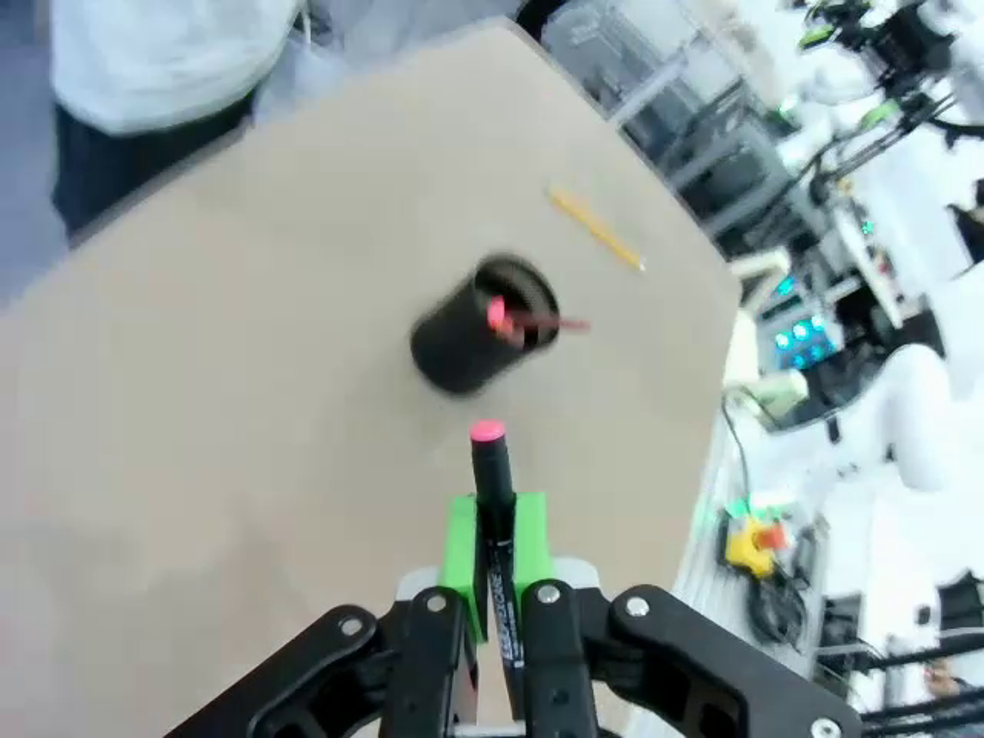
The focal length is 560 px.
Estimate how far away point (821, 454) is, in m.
0.79
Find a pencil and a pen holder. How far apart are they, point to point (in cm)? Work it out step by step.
Pencil: pixel (561, 199), depth ~ 67.2 cm
Pen holder: pixel (458, 352), depth ~ 42.7 cm
Gap in the image plane ~ 23.5 cm
Depth gap = 67.2 - 42.7 = 24.5 cm
Distance = sqrt(gap in the image plane**2 + depth gap**2) = sqrt(23.5**2 + 24.5**2) = 33.9 cm
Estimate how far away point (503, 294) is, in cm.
45.3
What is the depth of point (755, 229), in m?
2.55
